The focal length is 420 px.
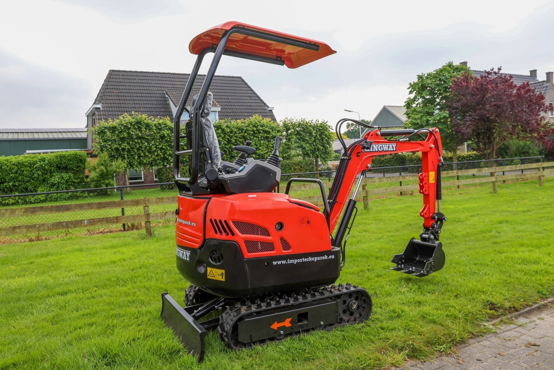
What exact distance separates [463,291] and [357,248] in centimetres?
243

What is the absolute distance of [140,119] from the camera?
61.0 ft

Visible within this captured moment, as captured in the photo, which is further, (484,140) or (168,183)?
(484,140)

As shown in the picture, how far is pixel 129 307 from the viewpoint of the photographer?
189 inches

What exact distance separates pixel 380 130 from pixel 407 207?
690 cm

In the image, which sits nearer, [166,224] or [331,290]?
[331,290]

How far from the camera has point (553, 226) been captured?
8.12 meters

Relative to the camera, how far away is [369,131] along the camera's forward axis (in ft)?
16.4

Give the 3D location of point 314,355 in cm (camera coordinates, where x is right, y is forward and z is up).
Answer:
(32, 357, -145)

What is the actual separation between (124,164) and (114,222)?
1016cm

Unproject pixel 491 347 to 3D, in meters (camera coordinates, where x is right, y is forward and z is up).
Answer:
(1.93, 3.77, -1.46)

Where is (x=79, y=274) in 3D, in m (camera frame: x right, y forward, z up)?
(-2.95, 6.26, -1.34)

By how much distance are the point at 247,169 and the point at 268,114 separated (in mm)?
22807

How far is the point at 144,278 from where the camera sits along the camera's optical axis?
595cm

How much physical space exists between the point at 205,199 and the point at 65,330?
203 cm

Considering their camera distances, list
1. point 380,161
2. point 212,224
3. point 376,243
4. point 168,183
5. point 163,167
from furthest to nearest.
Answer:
point 380,161
point 163,167
point 168,183
point 376,243
point 212,224

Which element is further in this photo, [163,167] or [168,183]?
[163,167]

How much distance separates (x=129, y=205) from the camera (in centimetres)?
870

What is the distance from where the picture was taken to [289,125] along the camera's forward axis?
2173 centimetres

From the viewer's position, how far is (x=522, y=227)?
8.20 metres

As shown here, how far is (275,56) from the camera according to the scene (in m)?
4.64

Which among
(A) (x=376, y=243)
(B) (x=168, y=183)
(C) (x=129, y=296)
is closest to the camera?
(C) (x=129, y=296)

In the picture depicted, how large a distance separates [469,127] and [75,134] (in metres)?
26.8
